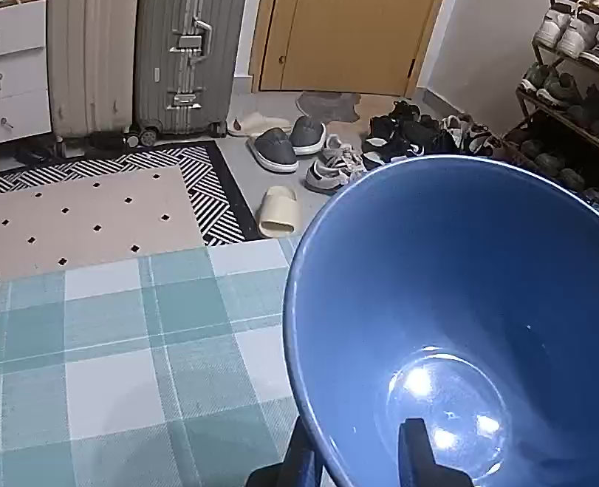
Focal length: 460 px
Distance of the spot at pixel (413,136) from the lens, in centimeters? Looks like 212.7 centimeters.
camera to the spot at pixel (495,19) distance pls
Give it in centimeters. It's 230.1 centimeters away.
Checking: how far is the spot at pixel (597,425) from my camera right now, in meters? About 0.139 meters.
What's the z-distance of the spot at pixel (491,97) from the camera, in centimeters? It's roughly 242.2 centimeters from the lens.
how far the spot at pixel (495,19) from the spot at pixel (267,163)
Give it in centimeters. I'd say 168.2 centimeters.
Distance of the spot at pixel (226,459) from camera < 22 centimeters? no
